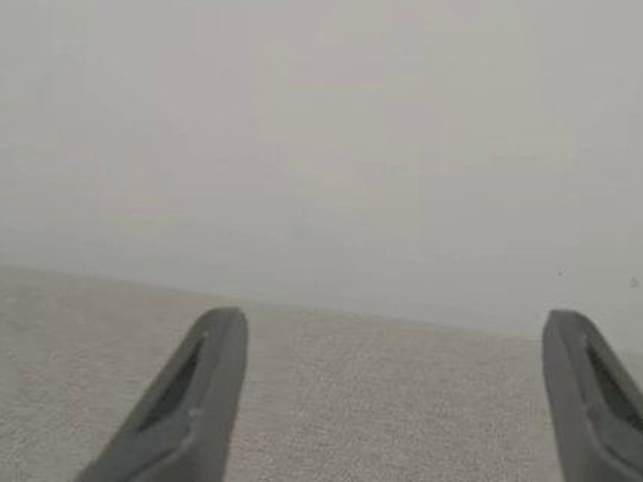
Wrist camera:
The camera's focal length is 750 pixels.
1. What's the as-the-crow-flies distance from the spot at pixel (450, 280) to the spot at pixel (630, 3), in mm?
268mm
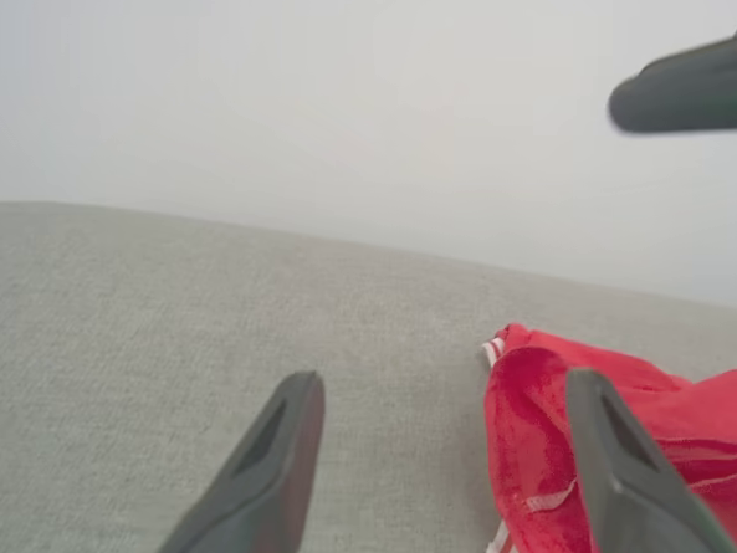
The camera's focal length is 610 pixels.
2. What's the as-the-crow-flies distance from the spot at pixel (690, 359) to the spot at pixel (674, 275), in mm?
407mm
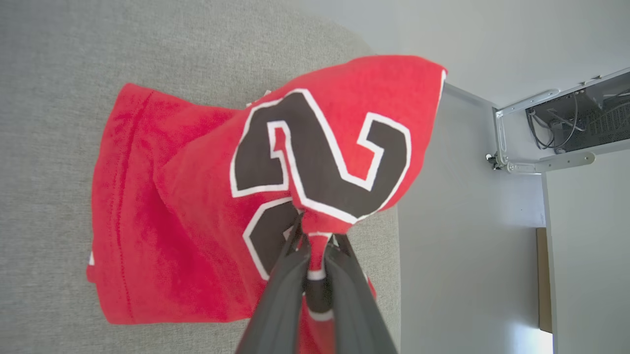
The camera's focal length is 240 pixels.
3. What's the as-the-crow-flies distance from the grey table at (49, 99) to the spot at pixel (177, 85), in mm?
83mm
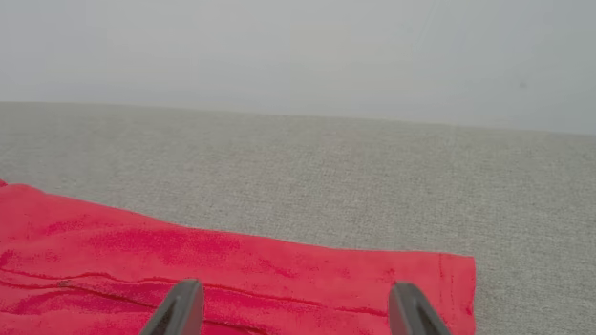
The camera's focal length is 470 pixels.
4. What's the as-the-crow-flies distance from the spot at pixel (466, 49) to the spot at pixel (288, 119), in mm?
281mm
